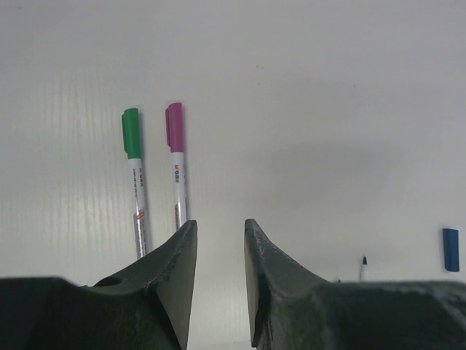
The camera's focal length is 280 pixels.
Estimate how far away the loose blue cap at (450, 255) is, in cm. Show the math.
Real size ≈ 4.1 cm
Opposite edges: (449, 228), (452, 271)
Apparent size = √((452 − 449)² + (271 − 228)²) = 43 px
Depth = focal length × real size ÷ apparent size = 280 × 4.1 ÷ 43 = 26.7 cm
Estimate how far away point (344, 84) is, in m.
0.270
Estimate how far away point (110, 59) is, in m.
0.240
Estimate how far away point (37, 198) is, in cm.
22.6
